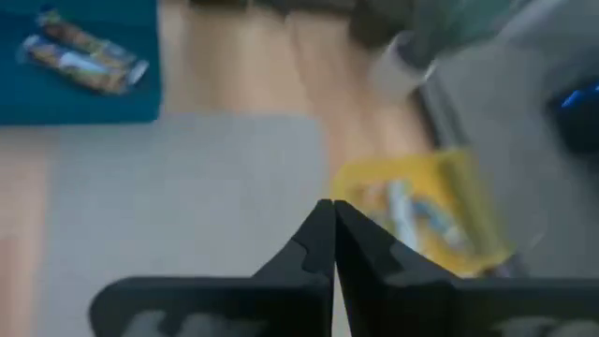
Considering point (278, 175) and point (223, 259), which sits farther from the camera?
point (278, 175)

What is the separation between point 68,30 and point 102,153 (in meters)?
0.161

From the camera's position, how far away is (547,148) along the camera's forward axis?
68.5 cm

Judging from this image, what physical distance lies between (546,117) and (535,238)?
33.7cm

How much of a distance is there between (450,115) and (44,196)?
0.659 meters

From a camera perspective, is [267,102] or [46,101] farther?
[267,102]

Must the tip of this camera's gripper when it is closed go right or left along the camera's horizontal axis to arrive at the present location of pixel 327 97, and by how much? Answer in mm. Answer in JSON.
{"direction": "right", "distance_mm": 37}

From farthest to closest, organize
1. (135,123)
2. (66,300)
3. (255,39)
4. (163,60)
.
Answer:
1. (255,39)
2. (163,60)
3. (135,123)
4. (66,300)

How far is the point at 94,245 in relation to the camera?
32.7cm

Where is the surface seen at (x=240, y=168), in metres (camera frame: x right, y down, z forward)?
(-0.082, -0.001, 0.419)

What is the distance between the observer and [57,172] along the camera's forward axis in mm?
340

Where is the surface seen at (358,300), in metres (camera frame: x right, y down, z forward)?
(0.015, 0.033, 0.076)

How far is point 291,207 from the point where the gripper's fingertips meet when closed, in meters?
0.317

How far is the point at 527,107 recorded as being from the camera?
0.717m

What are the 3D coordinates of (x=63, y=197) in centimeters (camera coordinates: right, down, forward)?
(-26.2, 3.1, 33.3)

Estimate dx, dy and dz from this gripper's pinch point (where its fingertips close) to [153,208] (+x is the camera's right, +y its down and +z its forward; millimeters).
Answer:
(-185, 28, 252)

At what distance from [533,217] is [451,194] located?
0.661 feet

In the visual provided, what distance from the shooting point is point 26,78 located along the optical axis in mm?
361

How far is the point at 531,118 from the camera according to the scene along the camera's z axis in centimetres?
70.4

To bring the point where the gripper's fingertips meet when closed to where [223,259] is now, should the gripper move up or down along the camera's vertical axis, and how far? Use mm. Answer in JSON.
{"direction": "down", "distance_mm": 90}

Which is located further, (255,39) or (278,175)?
(255,39)

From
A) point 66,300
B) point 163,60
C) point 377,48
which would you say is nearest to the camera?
point 66,300

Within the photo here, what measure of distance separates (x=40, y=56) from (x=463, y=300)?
1.618 ft

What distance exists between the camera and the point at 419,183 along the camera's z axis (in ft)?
1.722

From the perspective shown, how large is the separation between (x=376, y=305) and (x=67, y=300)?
14.21 inches

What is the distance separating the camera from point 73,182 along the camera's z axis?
0.342 meters

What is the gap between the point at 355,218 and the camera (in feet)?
0.292
